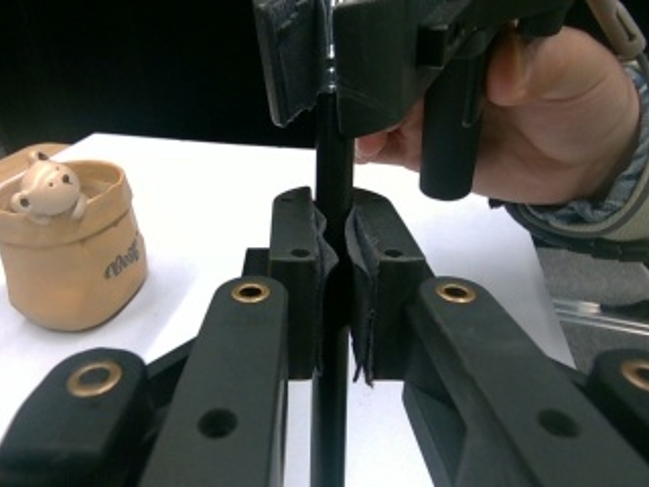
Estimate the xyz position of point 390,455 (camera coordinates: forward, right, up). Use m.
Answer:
(0.201, 0.030, -0.096)

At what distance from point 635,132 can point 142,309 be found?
282 millimetres

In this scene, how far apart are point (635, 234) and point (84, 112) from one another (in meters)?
1.237

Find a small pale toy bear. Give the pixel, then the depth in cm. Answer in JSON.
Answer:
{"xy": [45, 191], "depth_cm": 20.7}

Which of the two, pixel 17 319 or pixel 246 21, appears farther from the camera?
pixel 246 21

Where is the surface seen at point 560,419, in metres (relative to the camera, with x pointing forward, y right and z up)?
(0.053, 0.028, -0.021)

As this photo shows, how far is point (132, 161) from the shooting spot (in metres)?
0.487

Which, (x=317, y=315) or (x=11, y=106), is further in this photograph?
(x=11, y=106)

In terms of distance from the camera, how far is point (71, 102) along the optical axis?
3.674 ft

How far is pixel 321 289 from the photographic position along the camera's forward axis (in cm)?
9.0

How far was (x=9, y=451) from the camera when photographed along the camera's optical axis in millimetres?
44

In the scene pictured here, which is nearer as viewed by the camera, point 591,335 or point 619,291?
point 591,335

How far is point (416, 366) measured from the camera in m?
0.082

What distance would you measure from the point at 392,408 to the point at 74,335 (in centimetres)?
19.0

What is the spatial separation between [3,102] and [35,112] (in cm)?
11.7

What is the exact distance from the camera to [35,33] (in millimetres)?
1064

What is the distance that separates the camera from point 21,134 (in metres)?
1.238

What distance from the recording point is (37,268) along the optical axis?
9.17 inches
